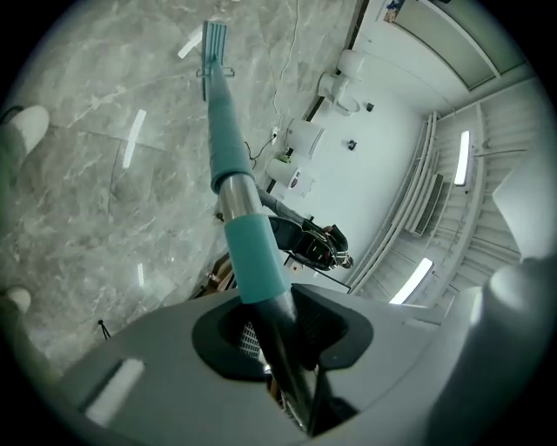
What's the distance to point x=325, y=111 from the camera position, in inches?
I'd say 85.3 in.
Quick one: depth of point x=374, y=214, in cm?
Estimated at 247.7 cm.
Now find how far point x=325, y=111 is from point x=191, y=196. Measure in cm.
It comes to 300.5 cm.
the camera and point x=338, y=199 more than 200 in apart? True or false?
false
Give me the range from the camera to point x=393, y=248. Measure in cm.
Its depth is about 221.5 cm.
